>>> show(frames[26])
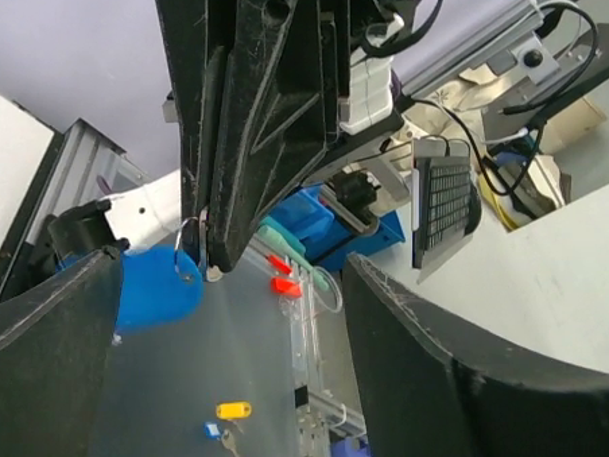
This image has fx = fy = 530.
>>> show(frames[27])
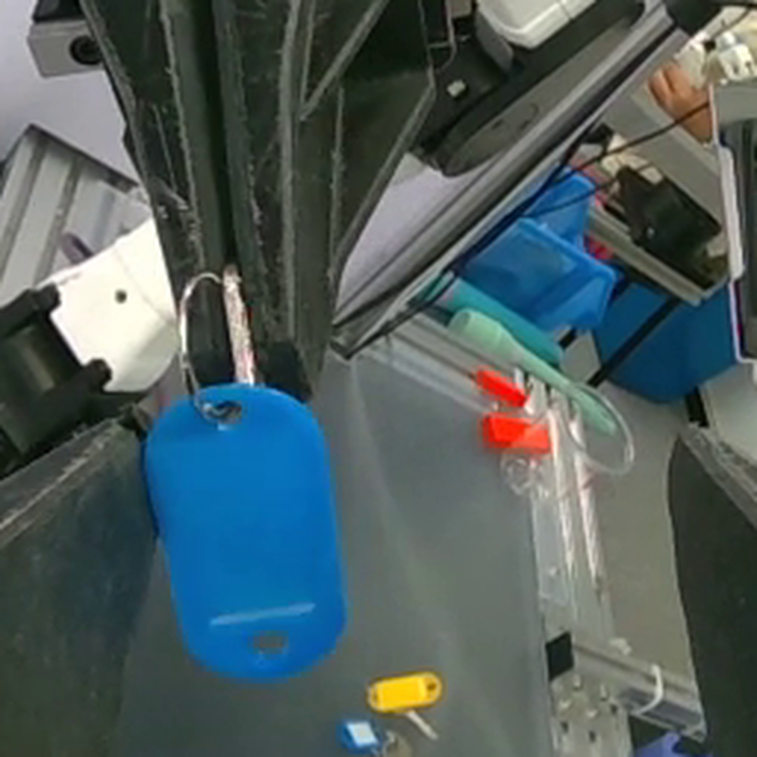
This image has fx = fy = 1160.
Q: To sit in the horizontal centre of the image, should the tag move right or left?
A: right
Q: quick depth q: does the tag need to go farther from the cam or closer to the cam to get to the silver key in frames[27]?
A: farther
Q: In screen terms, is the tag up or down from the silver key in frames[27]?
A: up
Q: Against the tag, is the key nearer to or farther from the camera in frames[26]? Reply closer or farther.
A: farther
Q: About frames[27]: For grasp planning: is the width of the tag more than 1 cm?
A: Yes
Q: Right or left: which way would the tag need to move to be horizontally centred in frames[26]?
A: right
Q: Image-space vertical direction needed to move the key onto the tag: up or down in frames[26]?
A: up
